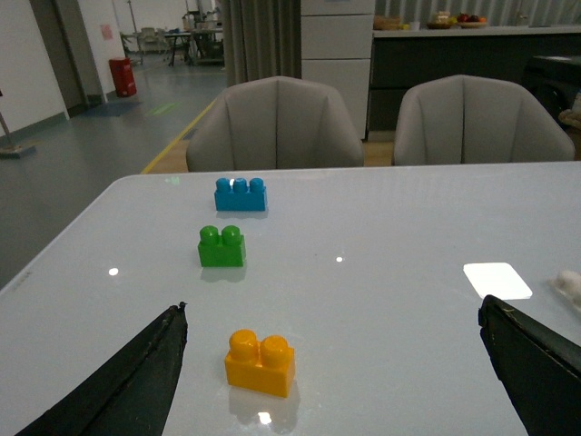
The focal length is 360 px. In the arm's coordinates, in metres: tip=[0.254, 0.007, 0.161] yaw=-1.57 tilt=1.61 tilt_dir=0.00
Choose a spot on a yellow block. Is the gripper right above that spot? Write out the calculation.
Yellow block: pixel (260, 361)
Going straight down, the gripper lands: below the picture
Offset right in the picture: about -0.033 m
Offset up in the picture: about 0.169 m
Picture right, in the arm's axes = (cos(yaw), sin(yaw)) = (cos(-1.57), sin(-1.57)) = (0.001, -1.000)
Picture up, in the arm's axes = (-sin(yaw), cos(yaw)) = (1.000, 0.001)
Move = offset right * picture right + offset up * picture up = -0.033 * (0.001, -1.000) + 0.169 * (1.000, 0.001) = (0.169, 0.033) m
New position = tip + move = (0.254, 0.007) + (0.169, 0.033) = (0.423, 0.040) m
Distance to move = sqrt(0.169^2 + 0.033^2) = 0.172 m
Lined up (within 0.02 m)? 0.172 >= 0.02, so no
